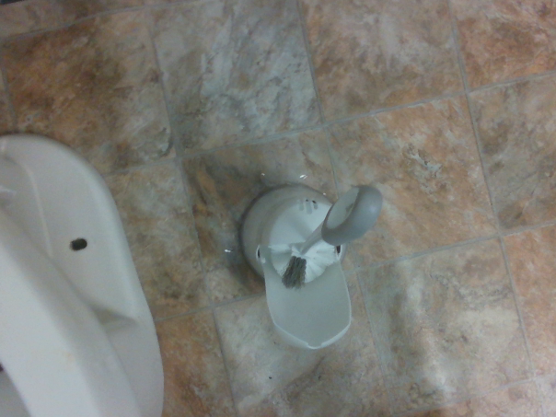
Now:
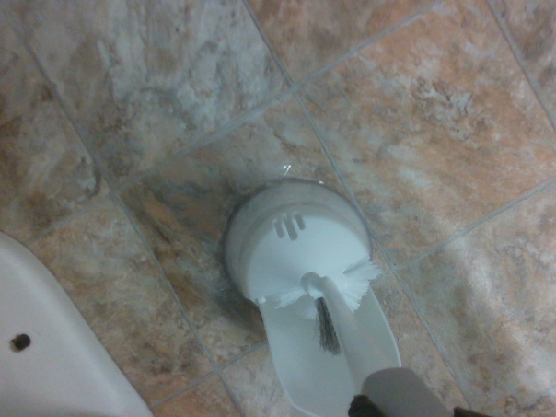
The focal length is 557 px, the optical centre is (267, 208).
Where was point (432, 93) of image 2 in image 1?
[416, 156]
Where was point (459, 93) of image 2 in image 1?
[434, 162]
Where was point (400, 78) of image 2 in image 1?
[398, 140]
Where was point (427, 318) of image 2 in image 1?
[369, 309]
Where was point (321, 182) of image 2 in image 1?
[324, 194]
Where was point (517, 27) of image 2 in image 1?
[484, 130]
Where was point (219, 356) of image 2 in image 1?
[216, 297]
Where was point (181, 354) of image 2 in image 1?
[190, 288]
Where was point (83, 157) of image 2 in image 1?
[165, 127]
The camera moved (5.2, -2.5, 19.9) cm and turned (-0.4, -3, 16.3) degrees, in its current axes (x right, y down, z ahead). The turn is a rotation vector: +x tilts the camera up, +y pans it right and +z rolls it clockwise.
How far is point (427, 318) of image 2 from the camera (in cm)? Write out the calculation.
Match in image 1: (369, 309)
Lens distortion: small
With the camera's turn undone = (369, 309) rotated by (0.4, 3, -16.3) degrees = (423, 269)
Parallax in y = 269 - 318 = -49 px
Pixels from centre = 269 - 208 = 61 px
Depth = (focal length × move down - pixels from centre × move ahead) / parallax = (557 × (-2.5) - 61 × 19.9) / (-49) = (-1392.5 - 1213.9) / (-49) = -2606.4 / (-49) = 53.2 cm
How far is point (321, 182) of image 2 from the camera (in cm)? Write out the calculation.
Match in image 1: (324, 194)
Lens distortion: small
With the camera's turn undone = (324, 194) rotated by (0.4, 3, -16.3) degrees = (346, 170)
Parallax in x = 346 - 321 = 25 px
Pixels from centre = 346 - 267 = 79 px
Depth = (focal length × move right - pixels from centre × move ahead) / parallax = (557 × 5.2 - 79 × 19.9) / 25 = (2896.4 - 1572.1) / 25 = 1324.3 / 25 = 53.0 cm
